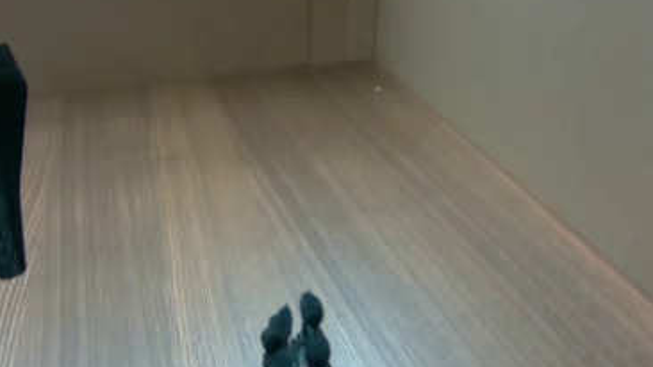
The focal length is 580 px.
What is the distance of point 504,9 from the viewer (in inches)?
24.16

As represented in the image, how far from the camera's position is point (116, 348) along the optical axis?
42.5cm

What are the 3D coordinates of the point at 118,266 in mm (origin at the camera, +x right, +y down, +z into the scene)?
(-188, 75, 509)

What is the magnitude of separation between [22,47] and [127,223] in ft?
1.330

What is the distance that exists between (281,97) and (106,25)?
27.1cm

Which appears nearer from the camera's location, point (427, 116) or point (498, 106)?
point (498, 106)

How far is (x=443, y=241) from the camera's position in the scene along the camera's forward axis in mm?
548

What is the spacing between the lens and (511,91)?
24.52 inches

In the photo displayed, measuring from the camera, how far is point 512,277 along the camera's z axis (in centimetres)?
50.3

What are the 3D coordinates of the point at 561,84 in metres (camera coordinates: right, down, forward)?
(0.215, -0.091, 0.549)

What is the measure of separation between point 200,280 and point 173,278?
0.024 metres

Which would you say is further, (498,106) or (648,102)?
(498,106)

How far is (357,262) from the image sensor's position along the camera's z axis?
51.7 cm

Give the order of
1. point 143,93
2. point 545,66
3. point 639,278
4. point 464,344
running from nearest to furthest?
1. point 464,344
2. point 639,278
3. point 545,66
4. point 143,93

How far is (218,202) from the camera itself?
23.70 inches

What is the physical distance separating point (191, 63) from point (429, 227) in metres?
0.496

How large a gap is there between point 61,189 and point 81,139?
12.3 centimetres

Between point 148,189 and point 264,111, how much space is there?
0.759ft

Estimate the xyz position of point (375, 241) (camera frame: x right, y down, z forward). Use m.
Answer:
(0.045, 0.055, 0.546)

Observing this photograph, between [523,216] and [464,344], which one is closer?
[464,344]

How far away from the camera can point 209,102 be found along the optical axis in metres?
0.828

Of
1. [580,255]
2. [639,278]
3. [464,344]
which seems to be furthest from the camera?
[580,255]

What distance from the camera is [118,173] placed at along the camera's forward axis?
0.650m
